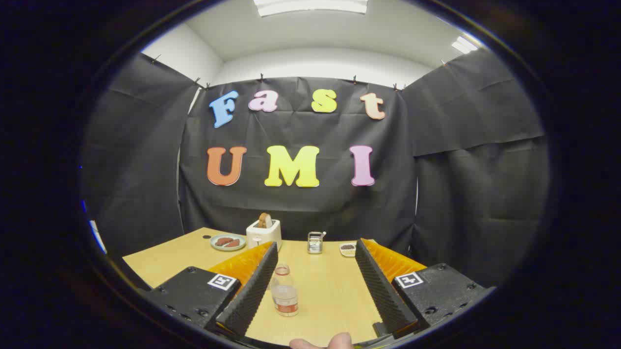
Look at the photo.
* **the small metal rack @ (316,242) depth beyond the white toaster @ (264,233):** 4 inches.
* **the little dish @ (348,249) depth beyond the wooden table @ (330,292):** 12 inches.
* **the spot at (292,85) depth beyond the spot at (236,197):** 6 inches.
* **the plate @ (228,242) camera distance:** 28 inches.
